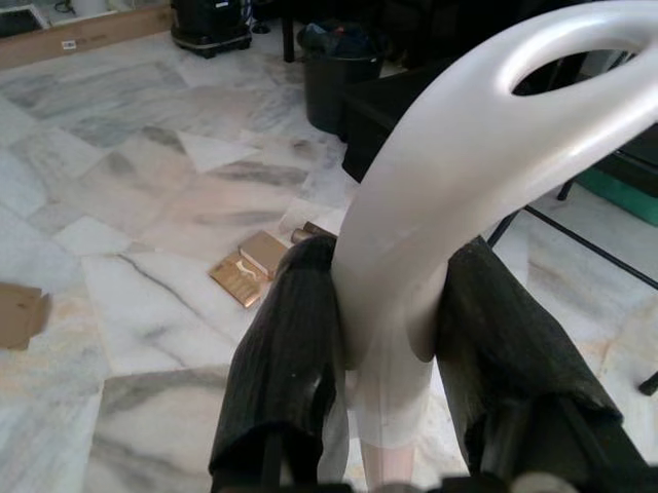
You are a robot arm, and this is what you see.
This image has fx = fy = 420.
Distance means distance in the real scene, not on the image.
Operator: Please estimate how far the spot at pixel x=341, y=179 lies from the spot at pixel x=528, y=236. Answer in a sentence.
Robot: They're about 51.4 cm apart.
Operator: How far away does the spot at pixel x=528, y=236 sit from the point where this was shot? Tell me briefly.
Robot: Looks like 105.2 cm.
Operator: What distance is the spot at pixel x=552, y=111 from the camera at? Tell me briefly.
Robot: Approximately 8.2 cm.
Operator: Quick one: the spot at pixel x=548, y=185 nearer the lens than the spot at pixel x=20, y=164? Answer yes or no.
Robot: Yes
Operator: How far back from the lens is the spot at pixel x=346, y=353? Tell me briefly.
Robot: 7.9 cm, roughly.
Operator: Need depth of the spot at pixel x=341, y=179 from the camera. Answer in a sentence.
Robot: The camera is 117.6 cm from the spot at pixel x=341, y=179.
